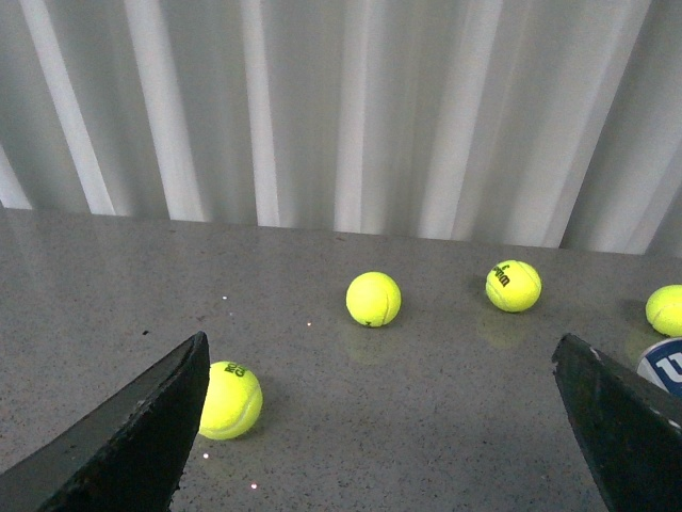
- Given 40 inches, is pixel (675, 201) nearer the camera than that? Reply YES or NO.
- YES.
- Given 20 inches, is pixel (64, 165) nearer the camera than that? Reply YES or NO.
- NO.
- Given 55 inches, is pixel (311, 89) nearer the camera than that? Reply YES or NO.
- YES.
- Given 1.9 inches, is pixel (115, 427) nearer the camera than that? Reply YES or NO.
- NO.
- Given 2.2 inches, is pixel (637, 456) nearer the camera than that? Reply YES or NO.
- NO.
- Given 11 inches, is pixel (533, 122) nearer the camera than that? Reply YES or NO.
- NO.
